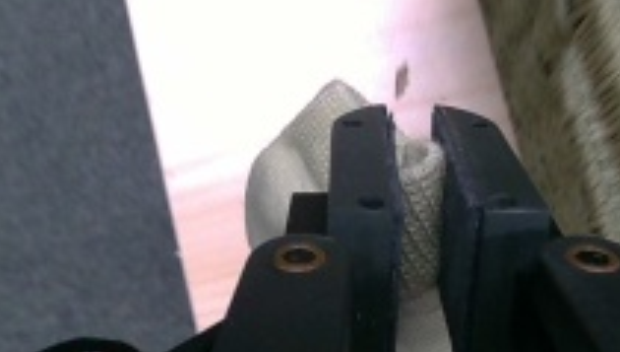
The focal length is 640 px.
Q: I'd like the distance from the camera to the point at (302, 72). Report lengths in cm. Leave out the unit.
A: 28.5
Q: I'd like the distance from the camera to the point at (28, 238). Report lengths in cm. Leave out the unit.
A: 96.8
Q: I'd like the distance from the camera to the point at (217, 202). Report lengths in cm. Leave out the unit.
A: 28.3
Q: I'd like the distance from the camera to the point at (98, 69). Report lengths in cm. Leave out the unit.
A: 98.5
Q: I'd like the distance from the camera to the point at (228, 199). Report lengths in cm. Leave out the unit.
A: 28.3
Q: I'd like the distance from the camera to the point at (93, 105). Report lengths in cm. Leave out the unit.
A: 97.9
